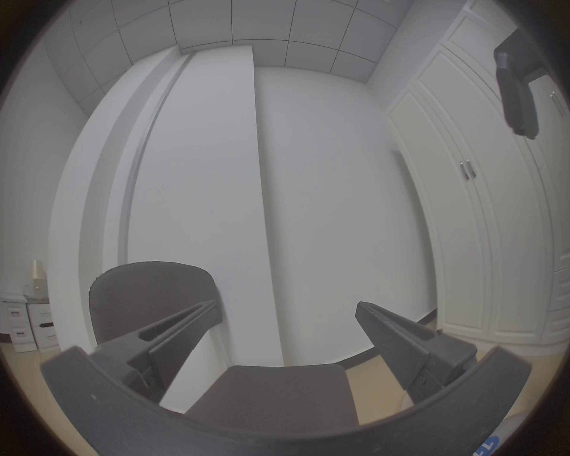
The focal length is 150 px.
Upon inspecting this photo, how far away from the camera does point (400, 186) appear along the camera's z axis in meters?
1.07

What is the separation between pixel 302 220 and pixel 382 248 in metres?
0.59

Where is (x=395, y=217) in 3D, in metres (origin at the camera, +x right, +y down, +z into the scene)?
(0.841, -0.081, 0.997)

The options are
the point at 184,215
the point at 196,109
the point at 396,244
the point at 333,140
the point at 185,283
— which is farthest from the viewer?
the point at 333,140

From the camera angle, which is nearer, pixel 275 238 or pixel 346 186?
pixel 275 238

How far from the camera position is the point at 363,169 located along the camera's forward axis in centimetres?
103.9

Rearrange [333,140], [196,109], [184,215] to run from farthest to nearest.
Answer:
[333,140], [196,109], [184,215]

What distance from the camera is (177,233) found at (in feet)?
1.65

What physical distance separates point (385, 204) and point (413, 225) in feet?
1.09

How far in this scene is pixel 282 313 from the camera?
0.76m

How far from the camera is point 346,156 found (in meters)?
1.04

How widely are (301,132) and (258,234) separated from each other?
0.90 meters

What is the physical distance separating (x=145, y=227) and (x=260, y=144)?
2.720 feet

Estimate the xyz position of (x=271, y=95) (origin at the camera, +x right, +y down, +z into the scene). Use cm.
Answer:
(-11.6, -118.4, 109.5)

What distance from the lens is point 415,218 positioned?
1.03 m

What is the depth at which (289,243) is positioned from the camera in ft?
2.78

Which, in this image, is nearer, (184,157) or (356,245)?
(184,157)

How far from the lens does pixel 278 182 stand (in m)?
0.91

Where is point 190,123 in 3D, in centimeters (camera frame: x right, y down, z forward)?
(-47.5, -53.2, 60.5)

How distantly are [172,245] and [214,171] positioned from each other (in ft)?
1.10

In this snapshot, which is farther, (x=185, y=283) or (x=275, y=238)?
(x=275, y=238)

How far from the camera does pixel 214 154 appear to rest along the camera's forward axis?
59.1cm

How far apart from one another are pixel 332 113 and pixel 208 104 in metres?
1.04
